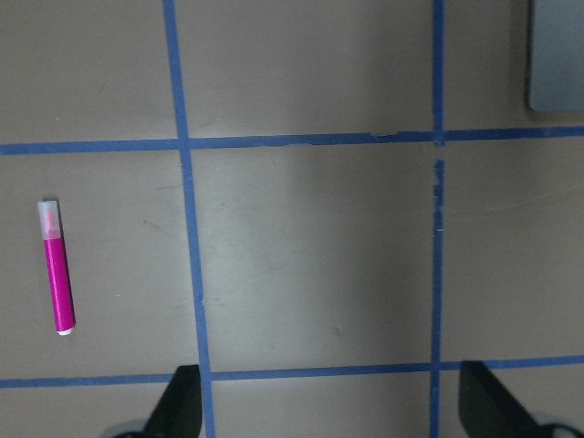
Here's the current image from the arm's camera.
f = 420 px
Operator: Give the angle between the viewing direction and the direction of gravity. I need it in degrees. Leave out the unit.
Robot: 11
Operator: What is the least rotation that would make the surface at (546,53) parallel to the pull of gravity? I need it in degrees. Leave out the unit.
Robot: 89
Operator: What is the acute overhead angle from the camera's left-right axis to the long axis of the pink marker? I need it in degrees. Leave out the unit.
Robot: 87
